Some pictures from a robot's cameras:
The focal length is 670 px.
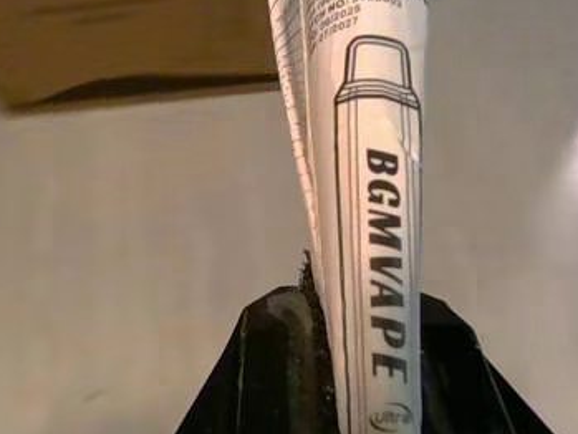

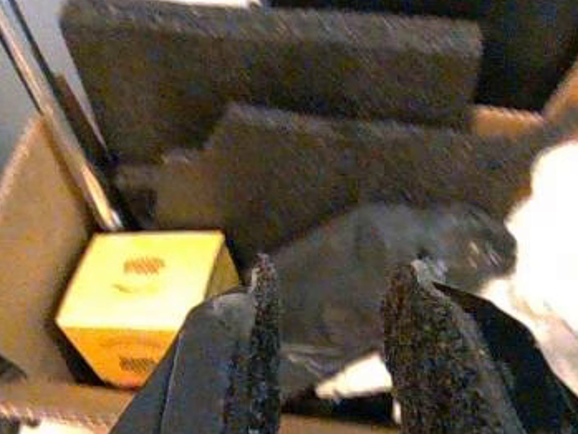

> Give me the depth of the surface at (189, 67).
37.8 cm.
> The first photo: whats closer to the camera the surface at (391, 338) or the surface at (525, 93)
The surface at (391, 338).
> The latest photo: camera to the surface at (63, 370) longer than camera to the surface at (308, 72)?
Yep.
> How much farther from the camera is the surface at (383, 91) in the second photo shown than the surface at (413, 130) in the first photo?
30.2 cm.
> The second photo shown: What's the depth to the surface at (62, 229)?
43.8 cm.
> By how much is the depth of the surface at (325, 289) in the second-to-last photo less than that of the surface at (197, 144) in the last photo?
36.4 cm.
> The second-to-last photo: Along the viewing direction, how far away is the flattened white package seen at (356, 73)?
7.0 cm.
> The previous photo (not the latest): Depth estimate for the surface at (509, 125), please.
90.2 cm.
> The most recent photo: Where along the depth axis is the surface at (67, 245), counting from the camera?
44.6 cm.
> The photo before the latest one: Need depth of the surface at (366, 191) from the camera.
6.5 cm.
